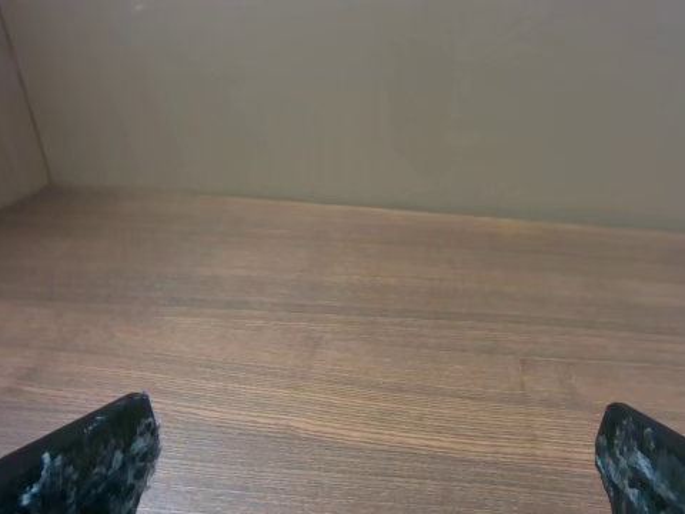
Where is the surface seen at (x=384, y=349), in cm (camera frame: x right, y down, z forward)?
(3.5, 7.5, 37.8)

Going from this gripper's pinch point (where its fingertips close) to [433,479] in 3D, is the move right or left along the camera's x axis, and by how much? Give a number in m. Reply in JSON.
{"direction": "right", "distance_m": 0.047}

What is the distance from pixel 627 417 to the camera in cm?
8.1

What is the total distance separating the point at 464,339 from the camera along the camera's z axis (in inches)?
15.24

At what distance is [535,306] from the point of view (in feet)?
1.395

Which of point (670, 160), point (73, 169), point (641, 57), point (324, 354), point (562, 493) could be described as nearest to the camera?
point (562, 493)

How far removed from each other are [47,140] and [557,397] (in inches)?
28.66

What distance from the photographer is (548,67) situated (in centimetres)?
52.0

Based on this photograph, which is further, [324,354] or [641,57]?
[641,57]

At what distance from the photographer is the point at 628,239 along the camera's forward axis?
547 mm

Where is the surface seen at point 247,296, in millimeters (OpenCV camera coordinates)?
(-88, 37, 446)

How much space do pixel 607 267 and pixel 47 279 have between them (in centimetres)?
58.3

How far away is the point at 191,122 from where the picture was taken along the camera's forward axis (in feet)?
2.082

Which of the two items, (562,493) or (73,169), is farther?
(73,169)

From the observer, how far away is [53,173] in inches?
28.00

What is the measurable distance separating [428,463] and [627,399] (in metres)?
0.163

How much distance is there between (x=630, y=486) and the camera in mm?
79

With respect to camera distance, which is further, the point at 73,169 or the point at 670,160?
the point at 73,169

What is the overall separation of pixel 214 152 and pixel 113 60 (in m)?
0.164

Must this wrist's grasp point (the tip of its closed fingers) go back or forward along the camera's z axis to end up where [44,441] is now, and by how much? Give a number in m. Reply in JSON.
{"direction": "back", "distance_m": 0.021}

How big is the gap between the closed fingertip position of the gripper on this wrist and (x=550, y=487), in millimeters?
231

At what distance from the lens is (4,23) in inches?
24.36

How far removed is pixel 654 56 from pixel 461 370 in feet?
1.417

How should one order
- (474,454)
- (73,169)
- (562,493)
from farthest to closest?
1. (73,169)
2. (474,454)
3. (562,493)

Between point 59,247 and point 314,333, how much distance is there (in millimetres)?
329

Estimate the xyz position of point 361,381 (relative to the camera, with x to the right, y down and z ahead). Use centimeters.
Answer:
(1.5, 9.3, 34.6)

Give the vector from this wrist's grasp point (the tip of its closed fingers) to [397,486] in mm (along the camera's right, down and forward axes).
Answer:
(25, 101, 175)
